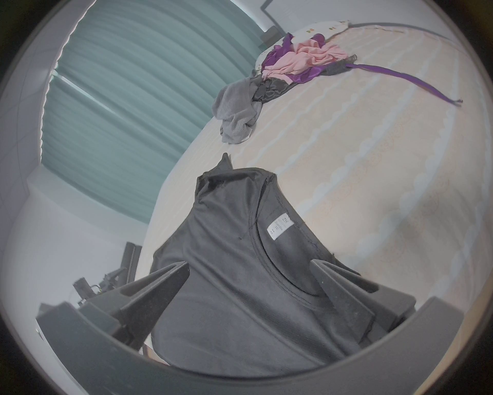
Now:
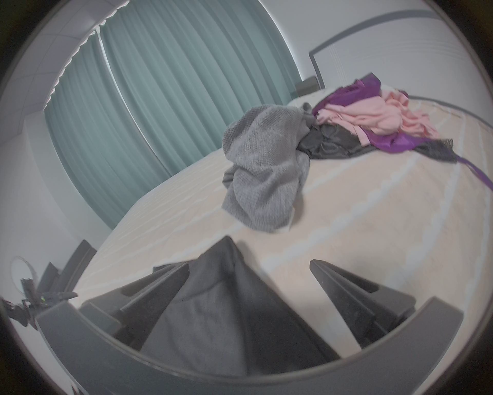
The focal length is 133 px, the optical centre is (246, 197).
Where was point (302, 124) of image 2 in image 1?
[251, 86]
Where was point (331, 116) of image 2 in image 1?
[268, 73]
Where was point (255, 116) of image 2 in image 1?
[222, 94]
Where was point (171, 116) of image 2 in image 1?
[161, 106]
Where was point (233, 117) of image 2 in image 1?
[213, 85]
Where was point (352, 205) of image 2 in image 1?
[273, 117]
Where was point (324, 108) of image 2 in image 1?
[264, 69]
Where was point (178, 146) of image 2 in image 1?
[177, 129]
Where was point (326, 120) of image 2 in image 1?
[266, 77]
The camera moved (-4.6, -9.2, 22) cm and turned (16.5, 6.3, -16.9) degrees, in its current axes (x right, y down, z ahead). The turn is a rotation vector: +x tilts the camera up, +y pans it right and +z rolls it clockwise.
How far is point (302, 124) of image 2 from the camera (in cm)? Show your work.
In image 1: (251, 86)
Lens distortion: too large to triangulate
Estimated depth ≈ 22.1 cm
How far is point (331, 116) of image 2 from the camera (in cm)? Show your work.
In image 1: (268, 73)
Lens distortion: too large to triangulate
Estimated depth ≈ 21.6 cm
